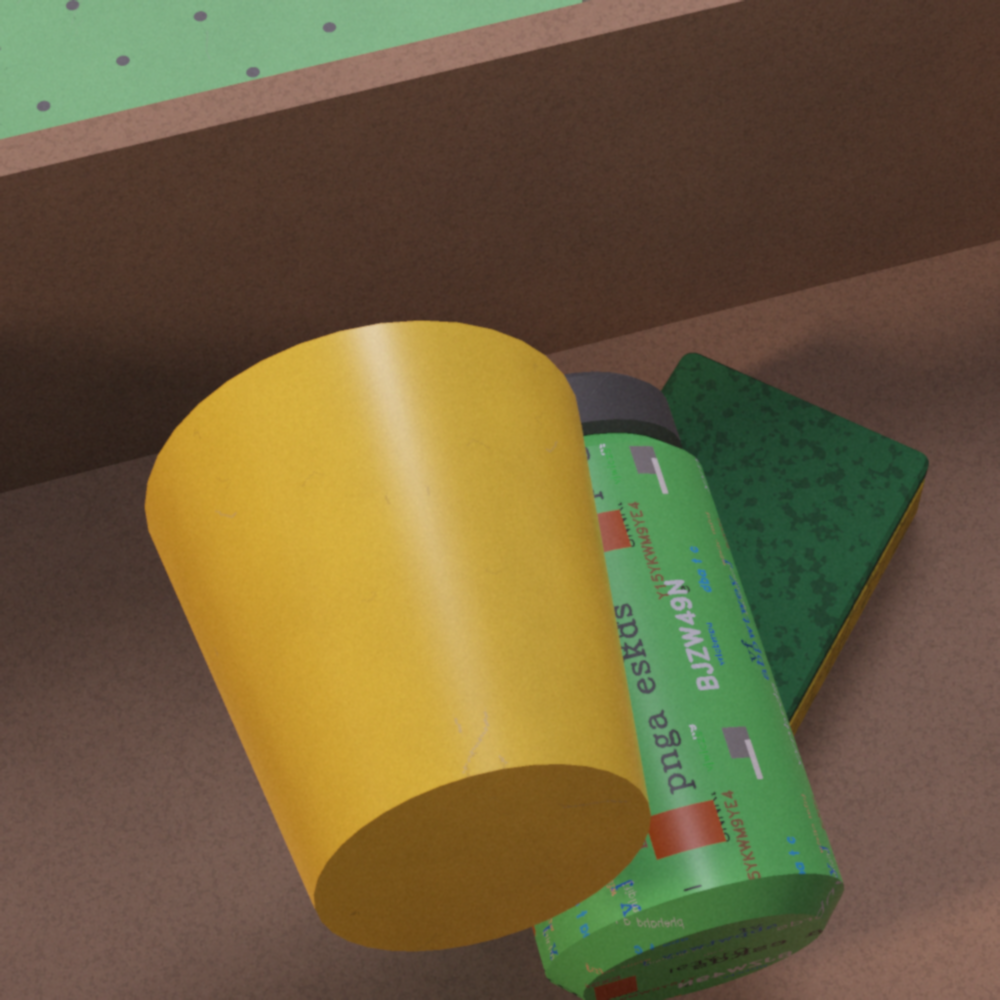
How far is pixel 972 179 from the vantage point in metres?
0.614

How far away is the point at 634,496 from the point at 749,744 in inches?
2.25

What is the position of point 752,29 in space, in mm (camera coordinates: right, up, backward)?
(55, 103, -540)

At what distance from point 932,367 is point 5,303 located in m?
0.232

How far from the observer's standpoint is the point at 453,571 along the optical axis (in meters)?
0.420

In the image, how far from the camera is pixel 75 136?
20.30 inches

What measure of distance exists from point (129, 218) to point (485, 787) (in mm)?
185

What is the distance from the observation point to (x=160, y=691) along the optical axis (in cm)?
58.0

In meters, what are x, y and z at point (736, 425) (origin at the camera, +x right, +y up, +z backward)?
(0.056, 0.018, -0.586)

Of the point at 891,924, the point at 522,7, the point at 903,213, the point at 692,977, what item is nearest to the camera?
the point at 692,977

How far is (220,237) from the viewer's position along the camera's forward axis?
0.548 meters

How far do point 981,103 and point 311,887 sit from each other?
0.905ft

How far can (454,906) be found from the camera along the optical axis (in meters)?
0.436

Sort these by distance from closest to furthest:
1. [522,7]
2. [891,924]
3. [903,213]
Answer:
[891,924]
[903,213]
[522,7]

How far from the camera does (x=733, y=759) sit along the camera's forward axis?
484mm

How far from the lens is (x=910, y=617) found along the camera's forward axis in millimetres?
586

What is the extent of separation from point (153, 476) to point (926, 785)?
0.206 metres

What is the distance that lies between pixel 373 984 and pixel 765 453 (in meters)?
0.154

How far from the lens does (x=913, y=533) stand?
597 millimetres

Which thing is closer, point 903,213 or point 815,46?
point 815,46

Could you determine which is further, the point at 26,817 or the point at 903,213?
the point at 903,213

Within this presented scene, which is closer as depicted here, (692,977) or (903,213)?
(692,977)

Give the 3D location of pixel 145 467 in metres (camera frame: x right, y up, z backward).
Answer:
(-0.088, 0.008, -0.611)
